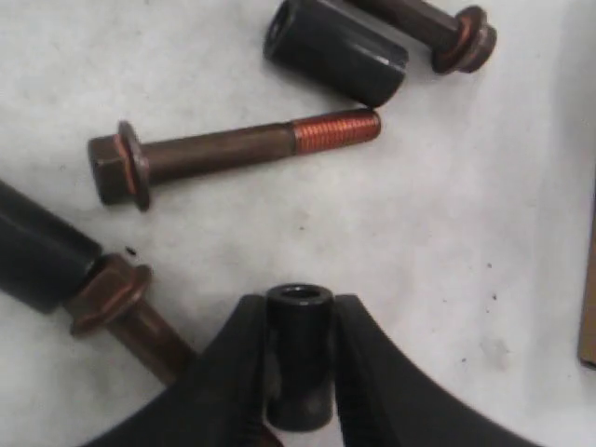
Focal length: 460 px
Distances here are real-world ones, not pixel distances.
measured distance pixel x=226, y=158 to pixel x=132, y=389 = 0.062 m
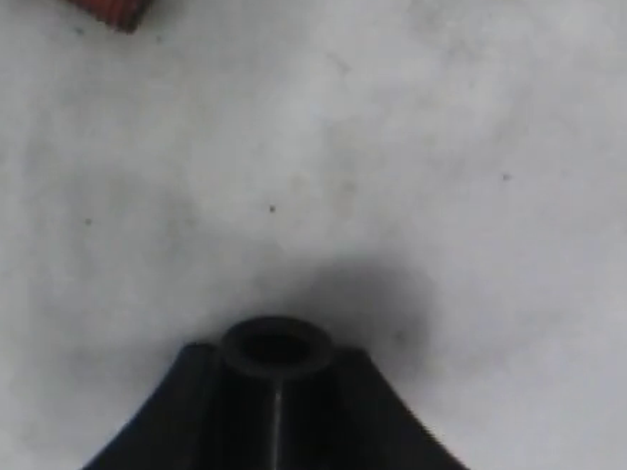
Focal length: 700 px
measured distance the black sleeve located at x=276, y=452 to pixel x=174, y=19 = 0.066 m
